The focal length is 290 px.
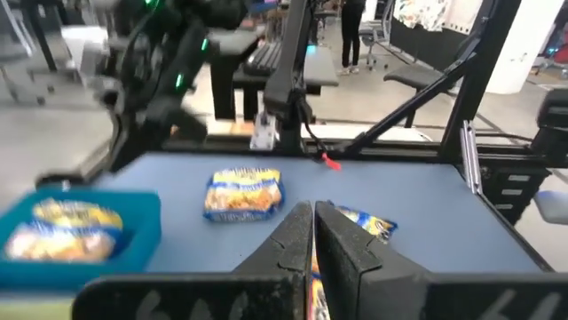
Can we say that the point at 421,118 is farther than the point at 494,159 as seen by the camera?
Yes

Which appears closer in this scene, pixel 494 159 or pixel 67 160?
pixel 494 159

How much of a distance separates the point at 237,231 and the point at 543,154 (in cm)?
70.6

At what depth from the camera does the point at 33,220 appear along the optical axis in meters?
0.37

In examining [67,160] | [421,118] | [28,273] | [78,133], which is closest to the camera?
[28,273]

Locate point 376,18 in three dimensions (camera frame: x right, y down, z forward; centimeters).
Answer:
(156.7, -250.7, 496.1)

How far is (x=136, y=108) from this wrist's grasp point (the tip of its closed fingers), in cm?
28.9

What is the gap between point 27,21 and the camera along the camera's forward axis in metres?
3.16

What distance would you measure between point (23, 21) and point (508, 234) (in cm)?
450.6

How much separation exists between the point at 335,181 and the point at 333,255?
49.3 centimetres

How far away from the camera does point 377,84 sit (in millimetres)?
3789

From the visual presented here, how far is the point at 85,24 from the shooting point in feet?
12.01

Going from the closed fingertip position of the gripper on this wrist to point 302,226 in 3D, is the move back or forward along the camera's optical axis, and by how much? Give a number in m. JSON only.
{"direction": "back", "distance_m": 0.028}

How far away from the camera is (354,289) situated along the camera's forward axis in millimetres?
61

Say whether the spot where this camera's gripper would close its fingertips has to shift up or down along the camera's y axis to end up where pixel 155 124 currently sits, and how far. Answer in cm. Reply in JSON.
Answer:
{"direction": "up", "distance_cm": 6.3}

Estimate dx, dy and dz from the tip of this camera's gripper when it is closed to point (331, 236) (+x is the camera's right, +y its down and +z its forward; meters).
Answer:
(0.002, 0.001, -0.032)

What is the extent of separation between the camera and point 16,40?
3.05 m

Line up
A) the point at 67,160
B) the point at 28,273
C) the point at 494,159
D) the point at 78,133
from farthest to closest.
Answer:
the point at 78,133 → the point at 67,160 → the point at 494,159 → the point at 28,273

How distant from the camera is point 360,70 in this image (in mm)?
4280

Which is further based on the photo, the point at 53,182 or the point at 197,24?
the point at 53,182

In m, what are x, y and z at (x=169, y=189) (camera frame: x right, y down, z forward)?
(-0.211, 0.049, 0.520)

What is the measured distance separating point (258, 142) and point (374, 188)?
26.6cm

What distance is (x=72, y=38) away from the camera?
295.9 cm

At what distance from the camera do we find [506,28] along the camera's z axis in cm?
49.5

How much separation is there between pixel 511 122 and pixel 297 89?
3303 millimetres

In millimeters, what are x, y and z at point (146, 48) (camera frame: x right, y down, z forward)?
(-151, -123, 308)

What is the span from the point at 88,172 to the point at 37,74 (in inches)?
163.36
